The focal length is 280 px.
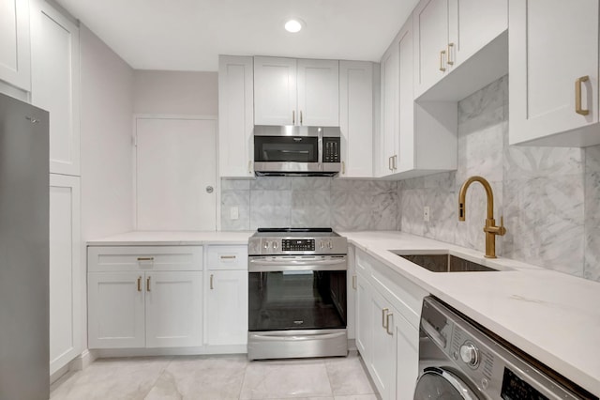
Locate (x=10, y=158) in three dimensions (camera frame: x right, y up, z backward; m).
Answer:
(-1.32, 0.19, -1.27)

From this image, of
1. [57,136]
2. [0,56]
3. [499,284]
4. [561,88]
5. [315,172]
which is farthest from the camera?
[315,172]

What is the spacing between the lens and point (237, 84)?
2.36 m

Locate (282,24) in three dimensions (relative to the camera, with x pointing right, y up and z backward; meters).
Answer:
(-0.12, 1.22, -1.96)

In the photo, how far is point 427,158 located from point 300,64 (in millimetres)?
1342

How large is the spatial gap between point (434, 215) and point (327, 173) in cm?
93

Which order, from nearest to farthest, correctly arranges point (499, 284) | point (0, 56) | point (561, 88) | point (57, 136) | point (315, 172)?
point (561, 88), point (499, 284), point (0, 56), point (57, 136), point (315, 172)

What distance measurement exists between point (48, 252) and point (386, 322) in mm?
1834

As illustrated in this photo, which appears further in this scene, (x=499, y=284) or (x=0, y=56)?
(x=0, y=56)

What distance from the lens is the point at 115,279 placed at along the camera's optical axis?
6.75 feet

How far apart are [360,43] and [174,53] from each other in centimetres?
155

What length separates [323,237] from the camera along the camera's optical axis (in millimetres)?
2176

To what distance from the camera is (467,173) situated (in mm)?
1743

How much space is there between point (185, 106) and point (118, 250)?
57.5 inches

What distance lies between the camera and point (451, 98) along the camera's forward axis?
1.77 metres

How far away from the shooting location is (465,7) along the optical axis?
4.14ft

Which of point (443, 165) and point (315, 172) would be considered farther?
point (315, 172)

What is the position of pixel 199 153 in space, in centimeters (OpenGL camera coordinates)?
(-99, 45, -273)

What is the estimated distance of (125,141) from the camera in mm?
2547

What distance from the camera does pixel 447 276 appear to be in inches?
42.7

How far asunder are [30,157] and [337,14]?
1937 mm

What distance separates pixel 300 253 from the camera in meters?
2.12

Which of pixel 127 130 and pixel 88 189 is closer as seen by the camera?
pixel 88 189
